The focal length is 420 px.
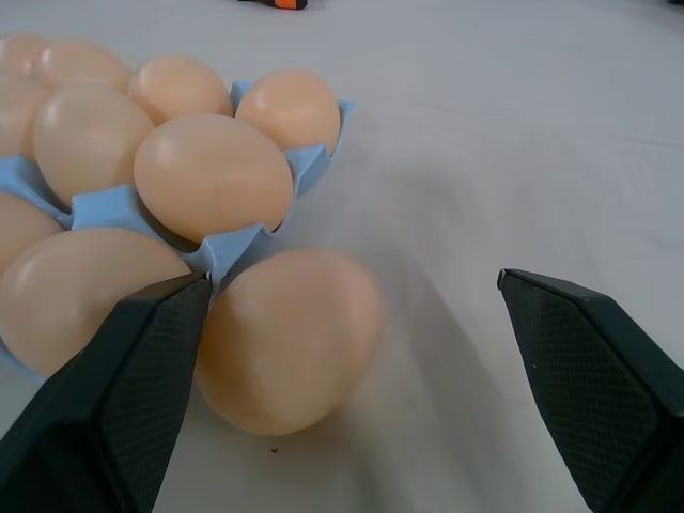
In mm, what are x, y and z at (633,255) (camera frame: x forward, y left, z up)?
(147, -105, 0)

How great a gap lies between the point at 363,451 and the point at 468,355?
0.134 ft

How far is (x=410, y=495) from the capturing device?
96 millimetres

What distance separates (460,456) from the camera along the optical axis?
0.101 meters

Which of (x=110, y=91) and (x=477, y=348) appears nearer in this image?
(x=477, y=348)

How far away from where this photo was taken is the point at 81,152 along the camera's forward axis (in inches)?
5.35

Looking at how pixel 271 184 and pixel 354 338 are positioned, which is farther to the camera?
pixel 271 184

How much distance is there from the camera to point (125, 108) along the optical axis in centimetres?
14.7

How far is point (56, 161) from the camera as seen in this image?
0.137 metres

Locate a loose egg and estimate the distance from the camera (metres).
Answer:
(286, 336), 0.091 metres

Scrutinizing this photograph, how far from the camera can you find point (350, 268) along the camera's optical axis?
110mm

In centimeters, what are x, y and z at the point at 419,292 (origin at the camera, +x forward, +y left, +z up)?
(14.0, -2.7, -1.2)

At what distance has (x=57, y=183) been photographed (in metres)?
0.137

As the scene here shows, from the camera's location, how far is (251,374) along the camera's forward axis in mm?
89

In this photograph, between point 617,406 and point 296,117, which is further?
point 296,117

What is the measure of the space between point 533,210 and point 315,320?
11.6 centimetres

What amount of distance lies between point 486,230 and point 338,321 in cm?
8.9
